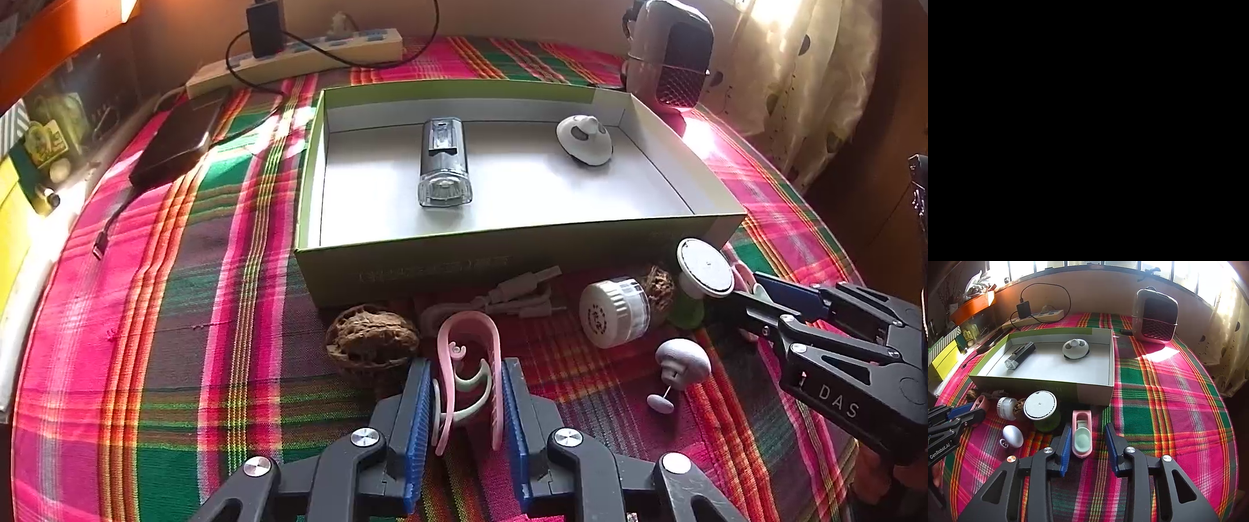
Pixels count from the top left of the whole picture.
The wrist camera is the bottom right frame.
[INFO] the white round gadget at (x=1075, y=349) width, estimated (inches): 1.8
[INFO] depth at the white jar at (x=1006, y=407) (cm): 11.7
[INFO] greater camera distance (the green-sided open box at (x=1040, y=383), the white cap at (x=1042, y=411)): green-sided open box
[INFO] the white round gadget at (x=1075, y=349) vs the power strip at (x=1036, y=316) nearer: white round gadget
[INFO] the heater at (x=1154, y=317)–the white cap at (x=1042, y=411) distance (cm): 27.6
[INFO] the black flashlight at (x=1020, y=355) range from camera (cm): 18.8
